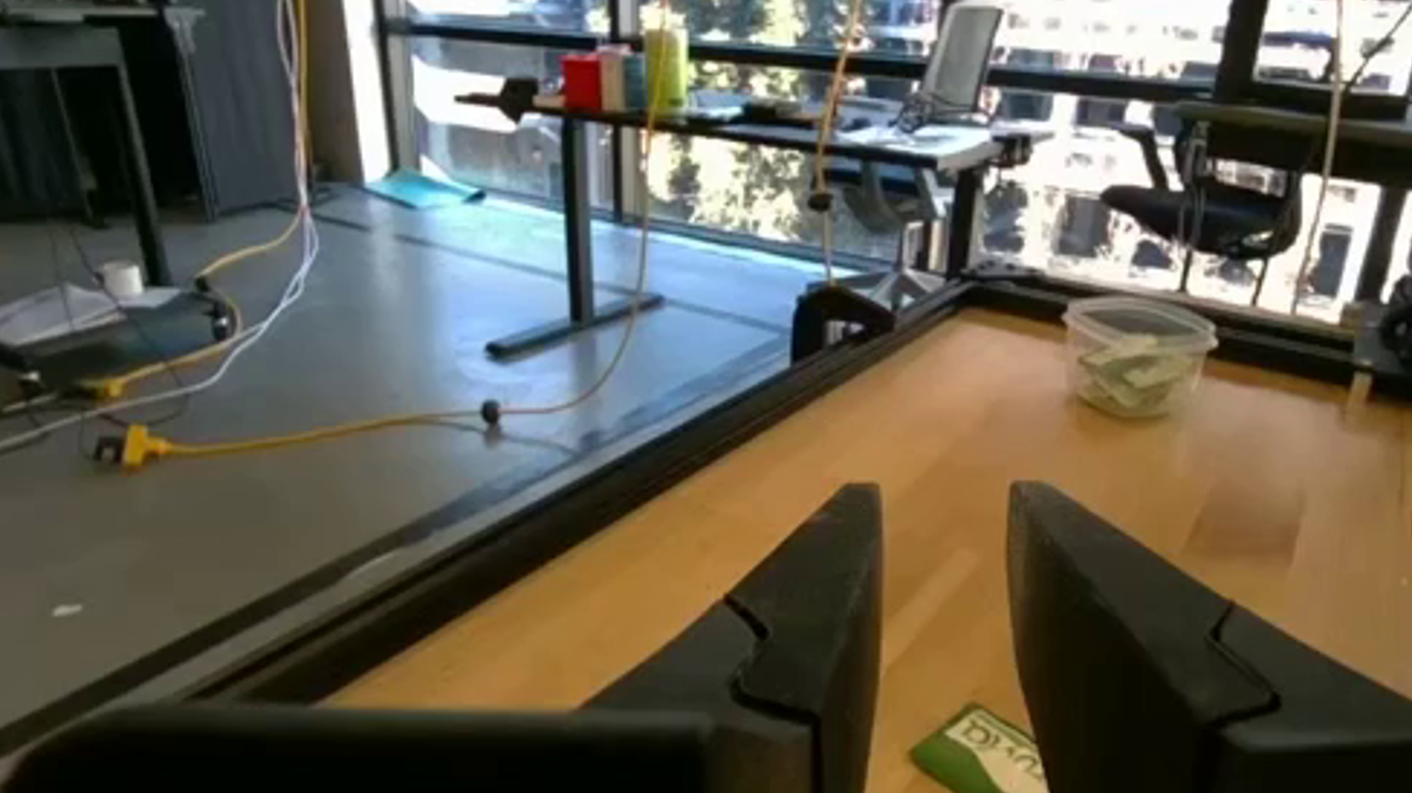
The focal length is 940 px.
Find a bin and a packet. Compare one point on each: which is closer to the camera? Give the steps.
Bin: pixel (1141, 357), depth ≈ 59.9 cm
Packet: pixel (982, 762), depth ≈ 33.0 cm
Depths: 33.0 < 59.9
Answer: packet
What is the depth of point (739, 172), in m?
3.76
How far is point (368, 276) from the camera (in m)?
3.48
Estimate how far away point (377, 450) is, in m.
2.27
